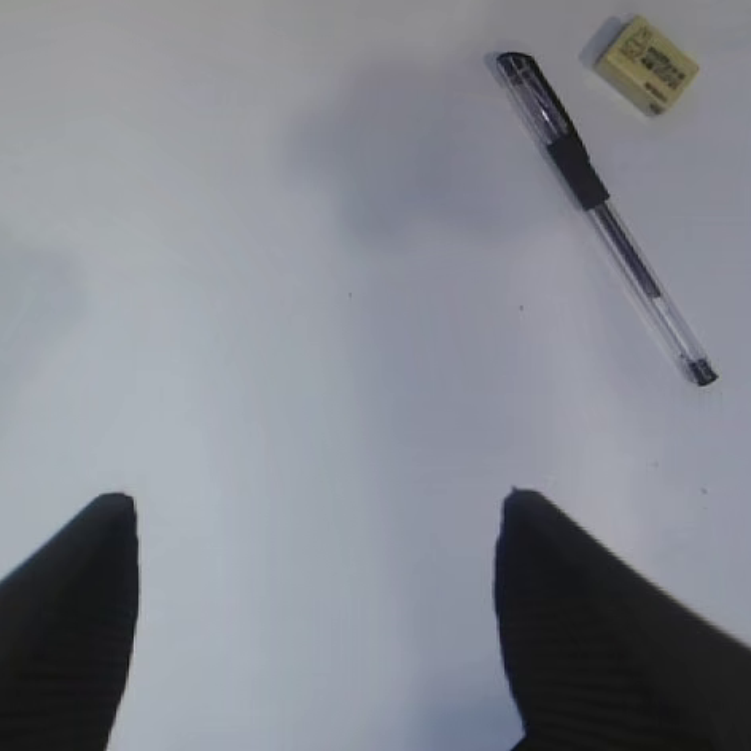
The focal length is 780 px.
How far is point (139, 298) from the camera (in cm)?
29.7
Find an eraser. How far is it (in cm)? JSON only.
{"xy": [648, 64], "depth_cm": 29.9}
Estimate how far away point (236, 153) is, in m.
0.299
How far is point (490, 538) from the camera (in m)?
0.308
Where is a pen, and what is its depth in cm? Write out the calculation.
Position in the image: (605, 218)
Endpoints: (506, 52), (706, 385)
Size in the image = sqrt((706 - 506)^2 + (385 - 52)^2) = 388 px
True size ≈ 15.1 cm
Depth = focal length * true size / size in the image = 780 * 15.1 / 388 = 30.4 cm
